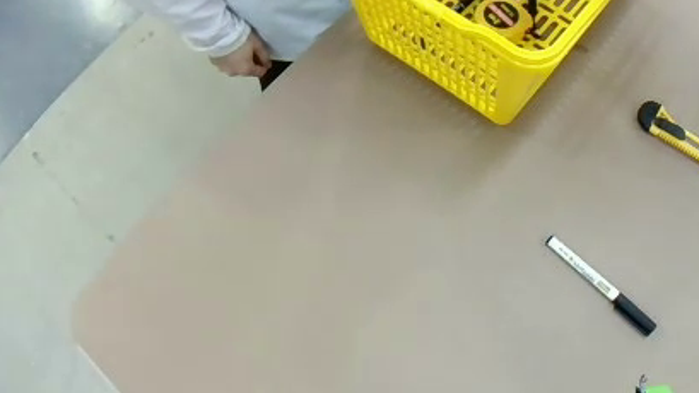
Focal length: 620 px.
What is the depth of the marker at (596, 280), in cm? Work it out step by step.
Real size ≈ 13.5 cm
Endpoints: (551, 238), (651, 331)
Apparent size = √((651 - 551)² + (331 - 238)²) = 137 px
Distance = focal length · real size / apparent size = 620 · 13.5 / 137 = 61.1 cm
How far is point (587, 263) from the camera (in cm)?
59.4
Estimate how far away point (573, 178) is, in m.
0.622
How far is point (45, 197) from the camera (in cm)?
155.9
